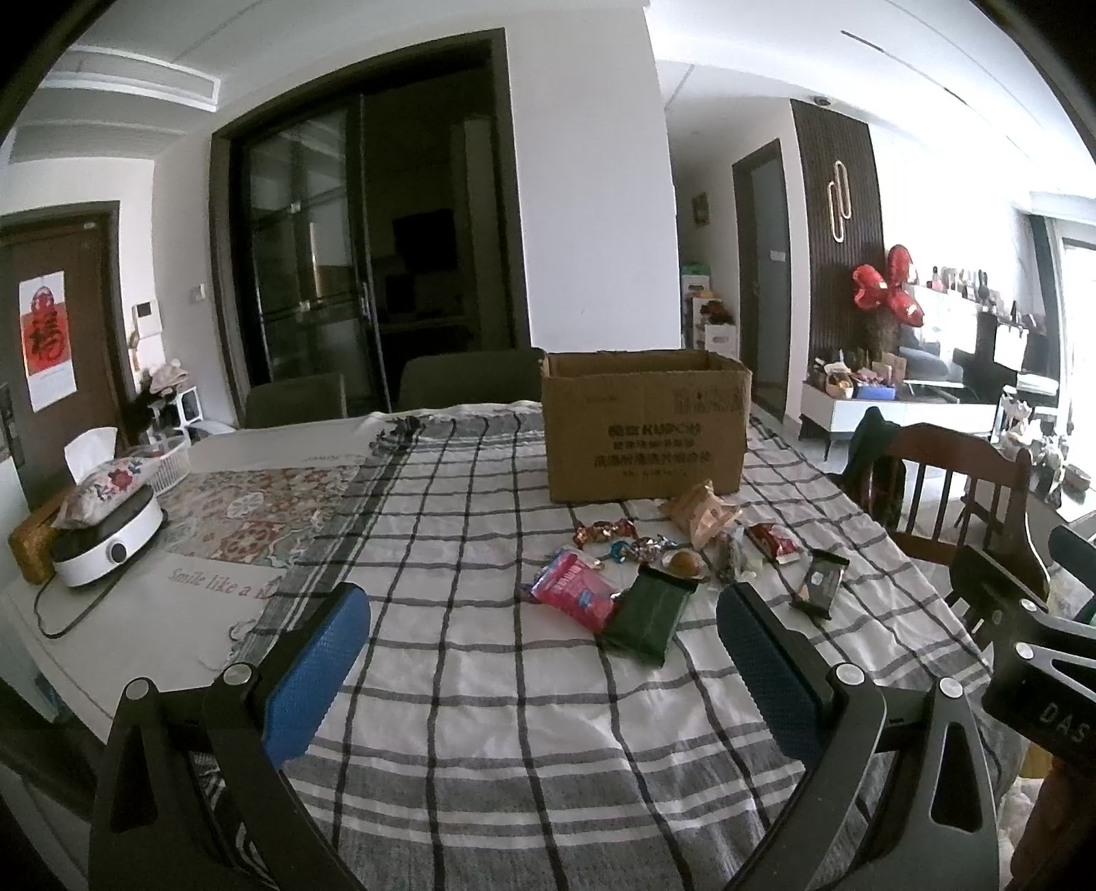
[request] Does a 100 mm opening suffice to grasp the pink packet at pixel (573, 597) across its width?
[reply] Yes.
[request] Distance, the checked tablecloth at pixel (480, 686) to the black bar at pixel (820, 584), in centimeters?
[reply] Around 29.3 cm.
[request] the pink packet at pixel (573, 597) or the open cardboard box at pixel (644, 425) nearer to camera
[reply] The pink packet.
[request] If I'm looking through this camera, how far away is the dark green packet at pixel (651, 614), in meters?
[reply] Around 0.302 m.
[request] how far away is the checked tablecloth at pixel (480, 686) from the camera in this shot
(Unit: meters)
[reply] Around 0.264 m.
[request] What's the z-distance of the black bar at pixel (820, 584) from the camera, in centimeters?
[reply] Around 30.0 cm.
